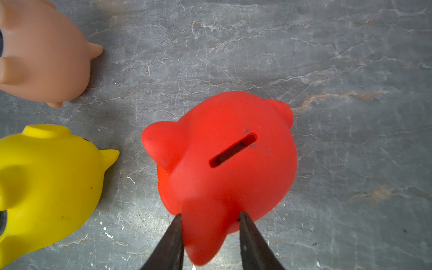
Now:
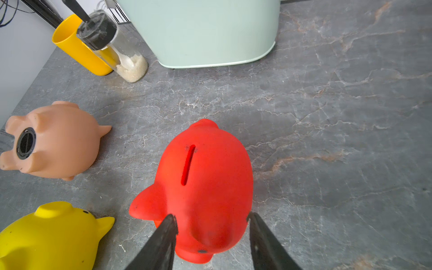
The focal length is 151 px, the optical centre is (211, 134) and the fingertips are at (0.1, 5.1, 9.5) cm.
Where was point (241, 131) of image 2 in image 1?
[270, 62]
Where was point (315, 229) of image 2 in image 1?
[339, 163]
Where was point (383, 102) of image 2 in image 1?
out of view
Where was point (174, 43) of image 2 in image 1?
out of view
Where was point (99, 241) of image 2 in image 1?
[104, 171]
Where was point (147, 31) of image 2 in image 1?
out of view
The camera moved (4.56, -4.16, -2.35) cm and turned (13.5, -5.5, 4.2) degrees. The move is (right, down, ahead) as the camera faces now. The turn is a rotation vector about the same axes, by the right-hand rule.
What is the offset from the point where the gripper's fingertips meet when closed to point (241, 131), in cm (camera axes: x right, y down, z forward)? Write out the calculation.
Same point in image 1: (270, 62)
Lens distortion: small
With the camera's turn undone = (270, 62) rotated by (-13.5, 5.5, -4.2) degrees = (278, 96)
Disparity in x = 278 - 241 = 37 px
Pixels from centre = 278 - 211 = 67 px
Depth = (focal length · move right - pixels from centre · move ahead) / disparity = (151 · 4.56 - 67 · (-2.35)) / 37 = (688.56 - (-157.45)) / 37 = 846.01 / 37 = 22.9 cm
Right of the camera = (x - centre x) · depth / focal length = (241 - 211) · 22.9 / 151 = 4.5 cm
Down from the camera = (y - centre y) · depth / focal length = (131 - 134) · 22.9 / 151 = -0.5 cm
Offset = (right, down, depth) - fingertips = (4.5, -0.5, 22.9) - (0.1, 5.1, 9.5) = (4.4, -5.6, 13.4) cm
Would closing now pinch that exact spot? no
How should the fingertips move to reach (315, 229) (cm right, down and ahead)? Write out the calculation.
Same point in image 1: (339, 163)
Lens distortion: small
With the camera's turn undone = (339, 163) rotated by (-13.5, 5.5, -4.2) degrees = (381, 195)
Disparity in x = 381 - 315 = 66 px
Pixels from centre = 381 - 211 = 170 px
Depth = (focal length · move right - pixels from centre · move ahead) / disparity = (151 · 4.56 - 170 · (-2.35)) / 66 = (688.56 - (-399.5)) / 66 = 1088.06 / 66 = 16.5 cm
Right of the camera ≈ 11.4 cm
Down from the camera ≈ 9.7 cm
Offset = (right, down, depth) - fingertips = (11.4, 9.7, 16.5) - (0.1, 5.1, 9.5) = (11.3, 4.6, 7.0) cm
Would closing now pinch that exact spot? no
